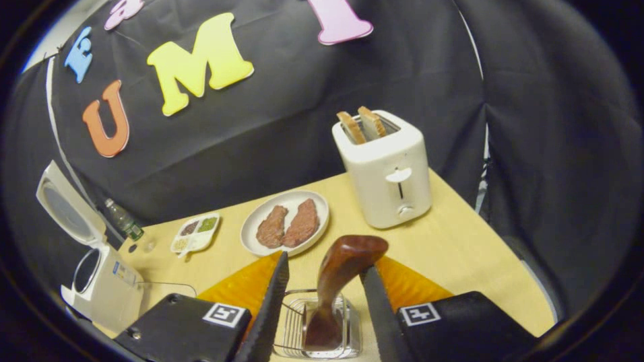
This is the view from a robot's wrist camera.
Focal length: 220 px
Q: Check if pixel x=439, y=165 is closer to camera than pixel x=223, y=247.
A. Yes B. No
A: B.
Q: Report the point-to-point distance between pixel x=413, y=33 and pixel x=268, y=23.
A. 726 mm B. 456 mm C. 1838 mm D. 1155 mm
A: B.
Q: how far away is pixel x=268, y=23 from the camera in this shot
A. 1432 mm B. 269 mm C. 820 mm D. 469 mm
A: D.
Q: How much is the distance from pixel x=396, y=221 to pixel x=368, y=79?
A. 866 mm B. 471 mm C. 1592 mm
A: B.
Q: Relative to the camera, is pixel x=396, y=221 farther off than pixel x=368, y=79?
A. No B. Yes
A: A.
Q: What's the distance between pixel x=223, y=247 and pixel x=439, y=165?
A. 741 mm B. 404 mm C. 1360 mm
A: A.
